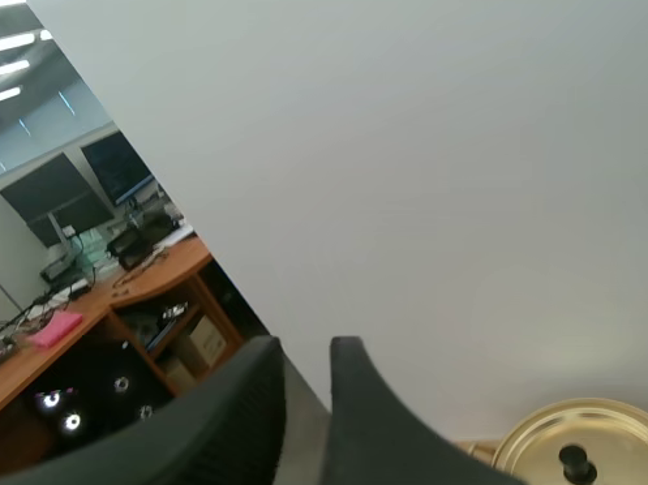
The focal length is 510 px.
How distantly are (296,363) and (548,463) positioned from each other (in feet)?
1.071

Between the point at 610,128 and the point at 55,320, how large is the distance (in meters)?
2.404

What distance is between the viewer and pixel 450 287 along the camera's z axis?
19.95 inches

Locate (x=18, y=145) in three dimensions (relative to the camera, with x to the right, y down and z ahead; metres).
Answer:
(-1.804, -0.579, 3.115)

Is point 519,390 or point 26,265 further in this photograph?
point 26,265

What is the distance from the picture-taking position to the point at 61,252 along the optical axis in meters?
2.849

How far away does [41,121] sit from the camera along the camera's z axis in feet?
10.716

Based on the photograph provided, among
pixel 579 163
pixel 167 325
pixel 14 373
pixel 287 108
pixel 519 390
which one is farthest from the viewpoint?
pixel 167 325

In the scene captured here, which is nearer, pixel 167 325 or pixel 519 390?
pixel 519 390

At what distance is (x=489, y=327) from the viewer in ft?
1.693

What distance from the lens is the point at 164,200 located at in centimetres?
327.2

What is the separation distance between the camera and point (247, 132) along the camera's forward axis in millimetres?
495

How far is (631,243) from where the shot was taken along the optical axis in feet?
1.328

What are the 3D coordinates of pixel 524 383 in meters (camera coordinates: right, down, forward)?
(0.219, 0.155, 0.541)

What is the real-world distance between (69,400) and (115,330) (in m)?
0.323

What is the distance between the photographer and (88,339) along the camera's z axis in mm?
2193

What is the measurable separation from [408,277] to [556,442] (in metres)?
0.212

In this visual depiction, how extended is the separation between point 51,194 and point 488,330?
2631mm

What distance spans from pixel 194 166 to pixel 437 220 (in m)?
0.262

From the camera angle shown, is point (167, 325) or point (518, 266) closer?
point (518, 266)

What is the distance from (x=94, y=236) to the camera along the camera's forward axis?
8.877 feet

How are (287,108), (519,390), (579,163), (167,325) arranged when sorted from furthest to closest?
(167,325), (519,390), (287,108), (579,163)

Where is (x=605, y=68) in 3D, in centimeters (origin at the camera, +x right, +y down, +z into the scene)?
(19.9, -12.4, 34.0)
